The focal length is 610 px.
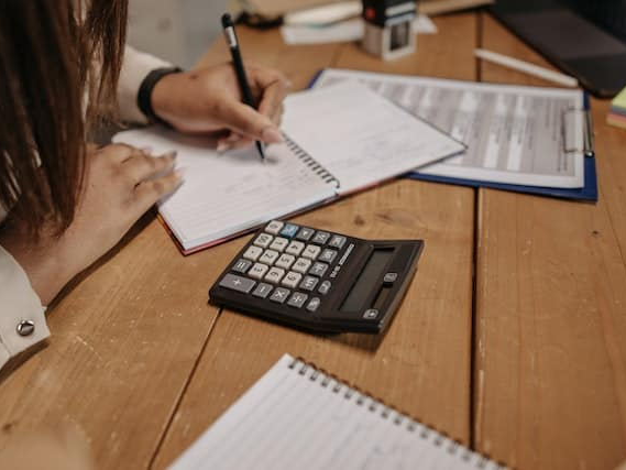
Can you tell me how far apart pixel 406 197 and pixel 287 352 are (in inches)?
9.8

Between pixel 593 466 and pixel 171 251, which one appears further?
pixel 171 251

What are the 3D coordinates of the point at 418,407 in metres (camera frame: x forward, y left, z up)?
(0.43, -0.07, -0.12)

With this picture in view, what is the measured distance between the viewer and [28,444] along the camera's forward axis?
422 mm

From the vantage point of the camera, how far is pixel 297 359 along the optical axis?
0.46 metres

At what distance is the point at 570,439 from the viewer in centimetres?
41

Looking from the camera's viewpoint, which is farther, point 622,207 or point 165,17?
point 165,17

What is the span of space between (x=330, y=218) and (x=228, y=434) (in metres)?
0.27

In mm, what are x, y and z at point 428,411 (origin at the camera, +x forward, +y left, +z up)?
(427, -81, -124)

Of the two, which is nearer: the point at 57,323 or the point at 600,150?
the point at 57,323

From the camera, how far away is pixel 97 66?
0.64 meters

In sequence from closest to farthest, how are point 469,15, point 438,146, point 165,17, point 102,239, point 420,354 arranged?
point 420,354 < point 102,239 < point 438,146 < point 469,15 < point 165,17

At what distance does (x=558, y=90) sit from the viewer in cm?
83

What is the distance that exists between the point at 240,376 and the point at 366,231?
0.69ft

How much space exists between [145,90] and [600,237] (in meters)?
0.56

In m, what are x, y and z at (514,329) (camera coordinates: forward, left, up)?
(0.49, -0.16, -0.08)

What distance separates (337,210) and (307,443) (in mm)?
287

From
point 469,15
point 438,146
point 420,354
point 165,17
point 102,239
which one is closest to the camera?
point 420,354

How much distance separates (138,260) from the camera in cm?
58

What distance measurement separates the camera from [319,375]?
45 cm

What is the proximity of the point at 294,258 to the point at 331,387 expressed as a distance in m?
0.14

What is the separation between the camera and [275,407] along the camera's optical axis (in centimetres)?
43

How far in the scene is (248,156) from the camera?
0.71m
